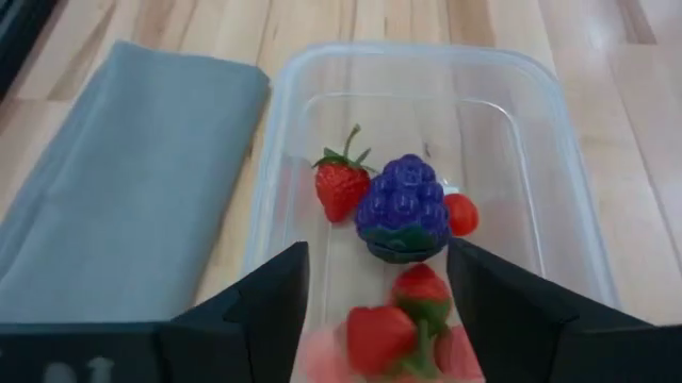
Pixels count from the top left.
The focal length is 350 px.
The separation between the fingertips and the tupperware at (554,202) measures 6 in.
